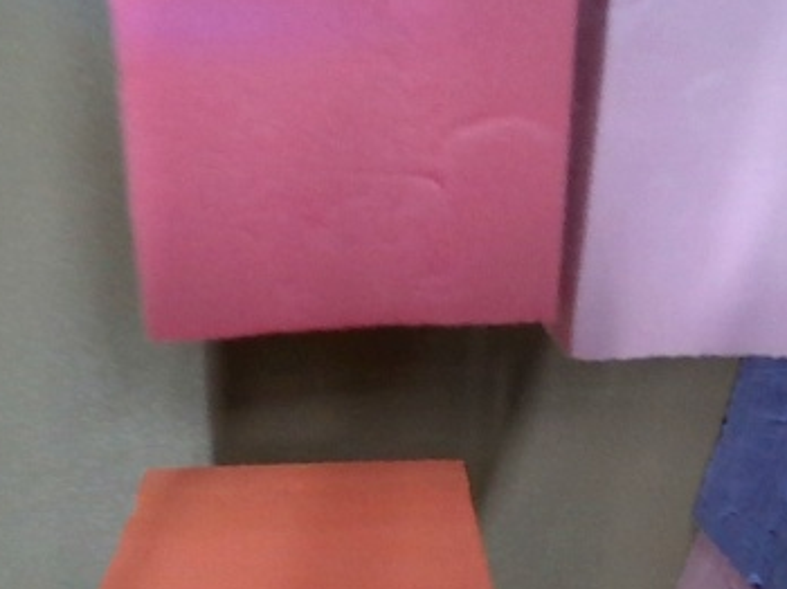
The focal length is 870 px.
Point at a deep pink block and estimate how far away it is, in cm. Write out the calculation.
Location: (345, 43)
Endpoints: (122, 110), (569, 95)
Size in the image = sqrt((569 - 122)^2 + (110 - 95)^2) = 447 px
Real size ≈ 5.9 cm
Distance = focal length * real size / size in the image = 870 * 5.9 / 447 = 11.5 cm
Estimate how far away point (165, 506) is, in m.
0.150
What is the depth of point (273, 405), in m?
0.196
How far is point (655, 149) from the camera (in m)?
0.119
